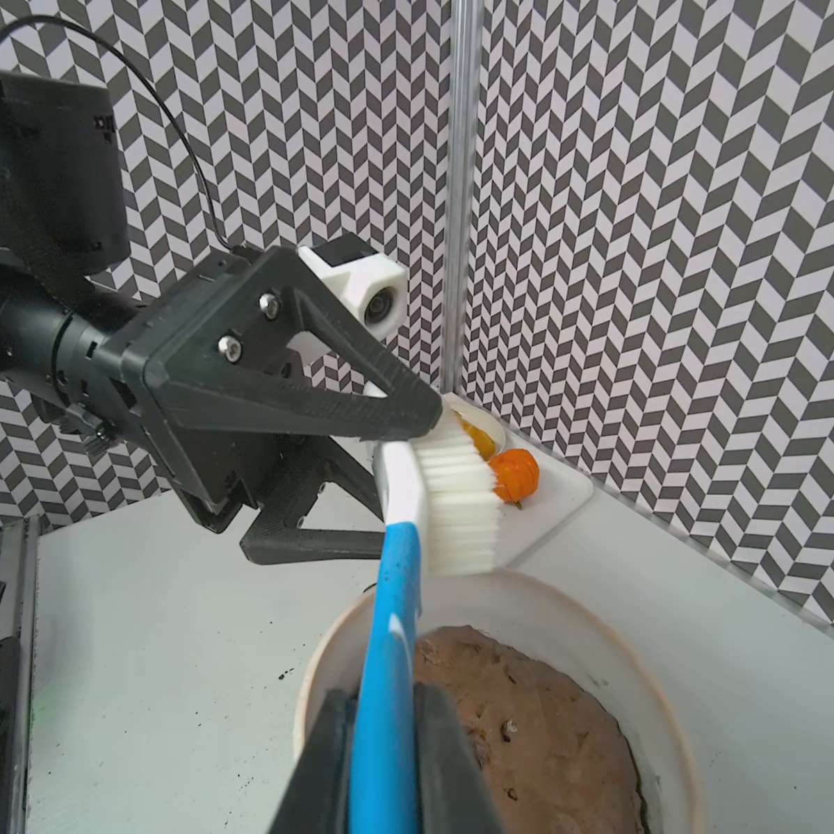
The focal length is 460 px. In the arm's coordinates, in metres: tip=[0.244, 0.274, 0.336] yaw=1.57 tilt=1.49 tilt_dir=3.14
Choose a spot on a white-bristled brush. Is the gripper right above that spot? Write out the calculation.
White-bristled brush: pixel (405, 556)
Spot straight below the gripper: (378, 703)
Gap right in the image ≈ 0.008 m
Gap up in the image ≈ 0.031 m
Image right, in the arm's axes = (cos(yaw), sin(yaw)) = (cos(1.57), sin(1.57)) = (0.001, 1.000)
Image up, in the arm's axes = (-sin(yaw), cos(yaw)) = (-1.000, 0.001)
Move = gap right × image right + gap up × image up = 0.008 × (0.001, 1.000) + 0.031 × (-1.000, 0.001) = (-0.031, 0.008) m
Goal = tip + move = (0.244, 0.274) + (-0.031, 0.008) = (0.213, 0.282) m
Length of the move = √((-0.031)² + 0.008²) = 0.032 m
Lined up (within 0.02 m)? 0.032 ≥ 0.02, so no
